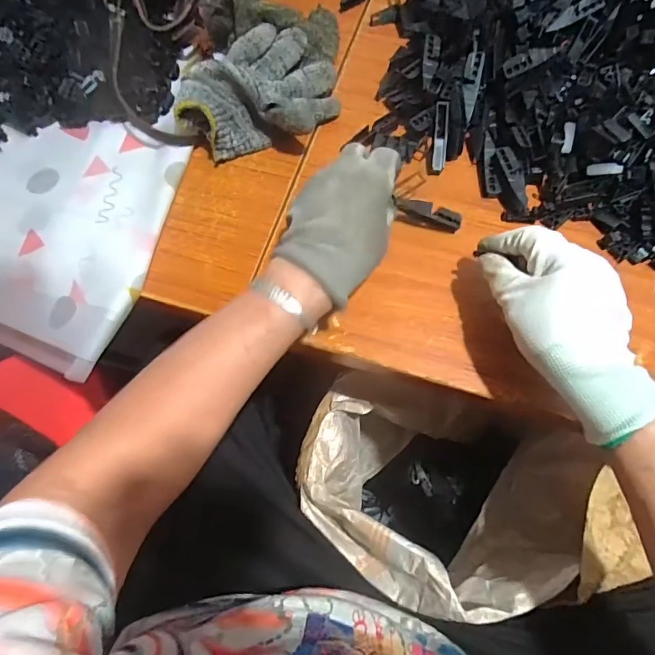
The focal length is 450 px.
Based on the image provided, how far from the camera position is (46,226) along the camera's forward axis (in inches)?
16.53

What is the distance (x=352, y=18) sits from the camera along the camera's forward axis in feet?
1.718

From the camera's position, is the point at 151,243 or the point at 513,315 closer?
the point at 513,315

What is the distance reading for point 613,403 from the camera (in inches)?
10.58

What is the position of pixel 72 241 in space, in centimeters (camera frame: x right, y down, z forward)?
(-23.2, -7.9, 40.9)

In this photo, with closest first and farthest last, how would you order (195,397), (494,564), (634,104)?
(195,397) < (634,104) < (494,564)

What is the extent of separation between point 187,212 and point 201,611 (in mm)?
353

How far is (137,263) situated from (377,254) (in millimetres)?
217

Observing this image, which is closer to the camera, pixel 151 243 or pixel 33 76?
pixel 151 243

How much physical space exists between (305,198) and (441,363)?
6.83 inches

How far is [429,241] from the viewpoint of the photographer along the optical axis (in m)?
0.430

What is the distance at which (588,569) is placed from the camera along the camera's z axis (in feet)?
1.340

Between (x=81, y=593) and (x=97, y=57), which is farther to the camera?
(x=97, y=57)

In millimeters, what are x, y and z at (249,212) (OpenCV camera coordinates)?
(-75, -110, 431)

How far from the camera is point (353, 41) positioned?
511 millimetres

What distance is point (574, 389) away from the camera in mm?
283

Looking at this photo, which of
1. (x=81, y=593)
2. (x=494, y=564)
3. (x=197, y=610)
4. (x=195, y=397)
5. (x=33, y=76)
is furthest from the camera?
(x=494, y=564)

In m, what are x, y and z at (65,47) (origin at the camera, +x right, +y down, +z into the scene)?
(-0.275, -0.294, 0.472)

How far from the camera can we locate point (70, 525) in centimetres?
23.6

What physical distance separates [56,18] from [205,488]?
541 mm

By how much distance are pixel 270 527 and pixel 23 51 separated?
22.57 inches

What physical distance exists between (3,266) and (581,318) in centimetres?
48.6

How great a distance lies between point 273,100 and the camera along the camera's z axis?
0.429m
